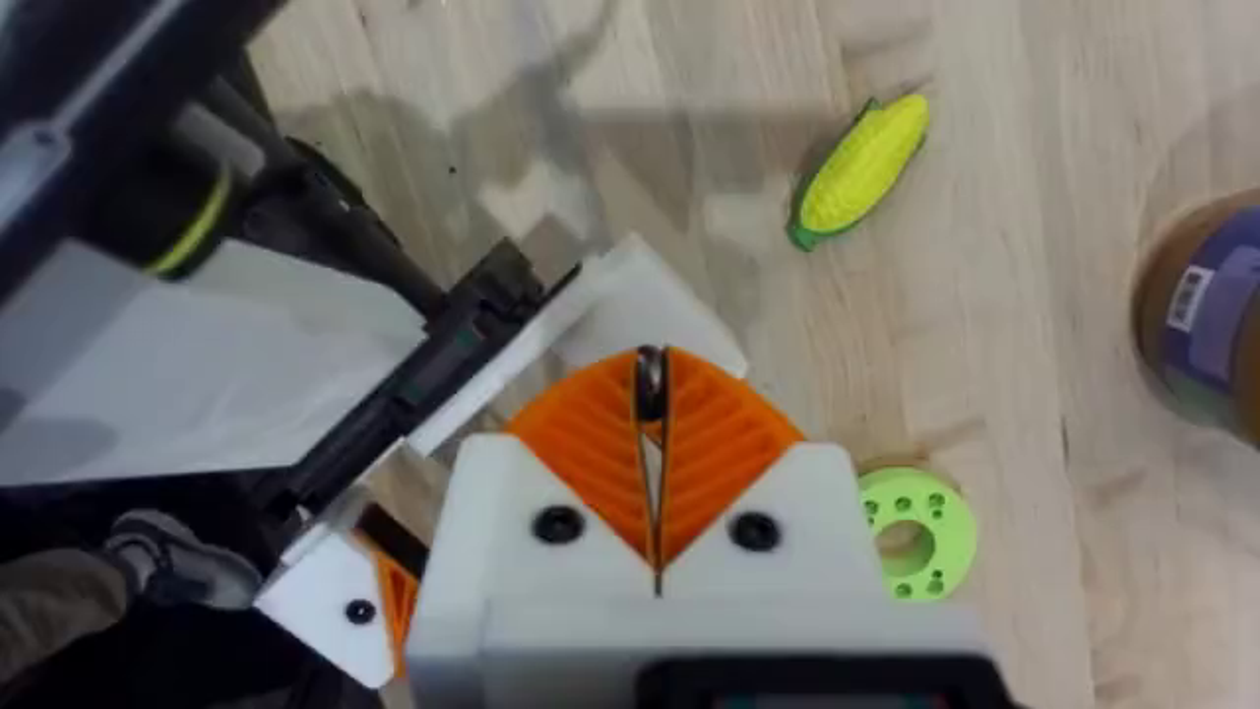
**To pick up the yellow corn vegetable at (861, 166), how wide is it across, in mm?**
35mm.

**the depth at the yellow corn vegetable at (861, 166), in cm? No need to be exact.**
35cm.

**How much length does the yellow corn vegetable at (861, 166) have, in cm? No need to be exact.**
10cm.

